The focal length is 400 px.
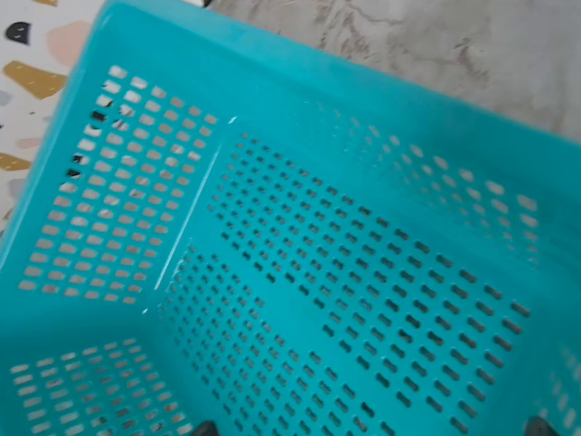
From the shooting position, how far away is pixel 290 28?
33.9 centimetres

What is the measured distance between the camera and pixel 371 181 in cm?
24.0

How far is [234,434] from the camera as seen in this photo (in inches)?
11.21

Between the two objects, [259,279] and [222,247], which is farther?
[222,247]

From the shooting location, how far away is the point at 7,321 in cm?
32.6

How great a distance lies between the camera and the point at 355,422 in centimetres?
22.4

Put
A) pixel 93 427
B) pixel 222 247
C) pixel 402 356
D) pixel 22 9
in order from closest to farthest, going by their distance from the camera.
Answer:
pixel 402 356, pixel 93 427, pixel 222 247, pixel 22 9

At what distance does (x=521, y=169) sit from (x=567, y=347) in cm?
10.2

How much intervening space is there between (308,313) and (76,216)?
0.186m

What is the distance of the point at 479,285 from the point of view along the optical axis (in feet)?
0.619

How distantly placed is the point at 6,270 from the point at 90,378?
90 mm

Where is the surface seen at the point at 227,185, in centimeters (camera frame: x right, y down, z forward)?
(-4.8, -2.5, 34.3)

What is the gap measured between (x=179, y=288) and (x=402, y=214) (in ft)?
0.703

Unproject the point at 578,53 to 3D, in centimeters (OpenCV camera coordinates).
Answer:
(14.9, -8.1, 17.8)

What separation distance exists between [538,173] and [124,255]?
0.327 m

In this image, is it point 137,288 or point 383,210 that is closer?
point 383,210

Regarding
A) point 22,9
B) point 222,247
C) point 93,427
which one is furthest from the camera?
point 22,9

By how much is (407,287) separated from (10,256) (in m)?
0.272

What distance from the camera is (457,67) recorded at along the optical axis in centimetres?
22.4

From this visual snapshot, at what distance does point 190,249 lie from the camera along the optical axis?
363 millimetres

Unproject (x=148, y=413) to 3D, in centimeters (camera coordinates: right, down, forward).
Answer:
(-9.5, 12.8, 30.4)

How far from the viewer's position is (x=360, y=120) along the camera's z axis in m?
0.152

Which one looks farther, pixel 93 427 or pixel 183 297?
pixel 183 297
